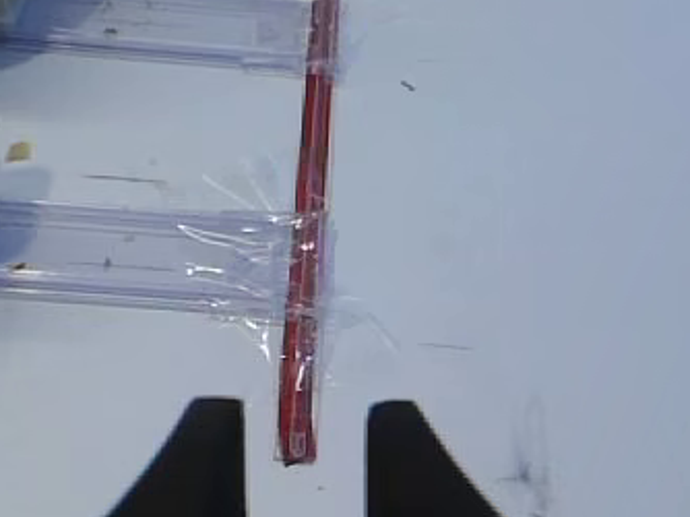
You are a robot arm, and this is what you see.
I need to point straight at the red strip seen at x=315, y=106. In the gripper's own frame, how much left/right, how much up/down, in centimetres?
right: 0.5 cm, then down: 4.5 cm

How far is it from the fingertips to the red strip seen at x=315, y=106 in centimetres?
28.2 cm

